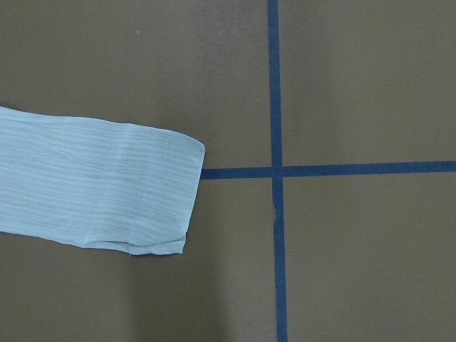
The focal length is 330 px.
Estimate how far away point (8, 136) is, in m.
0.317
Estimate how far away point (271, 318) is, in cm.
30.9
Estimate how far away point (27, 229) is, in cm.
31.7
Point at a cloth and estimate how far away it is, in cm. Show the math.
Position in the image: (87, 183)
Edge pixels: (86, 247), (103, 120)
Span in pixels = √((103 - 86)² + (247 - 120)²) = 128 px
Real span ≈ 12.3 cm
Distance = focal length · real span / span in pixels = 330 · 12.3 / 128 = 31.7 cm
